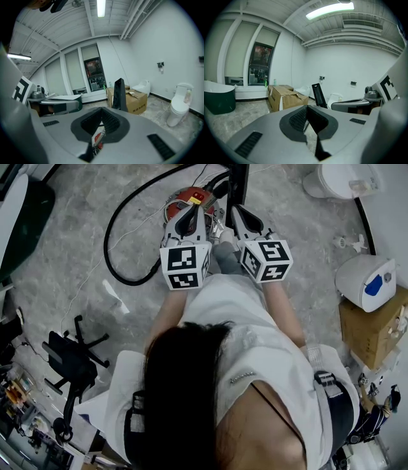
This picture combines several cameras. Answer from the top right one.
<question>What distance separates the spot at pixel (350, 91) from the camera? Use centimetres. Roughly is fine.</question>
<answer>126 cm</answer>
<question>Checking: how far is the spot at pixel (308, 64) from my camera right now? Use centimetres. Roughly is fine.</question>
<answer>223 cm</answer>
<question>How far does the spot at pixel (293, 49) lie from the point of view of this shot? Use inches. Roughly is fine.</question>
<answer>70 in</answer>
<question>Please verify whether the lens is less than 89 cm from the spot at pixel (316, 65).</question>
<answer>No</answer>
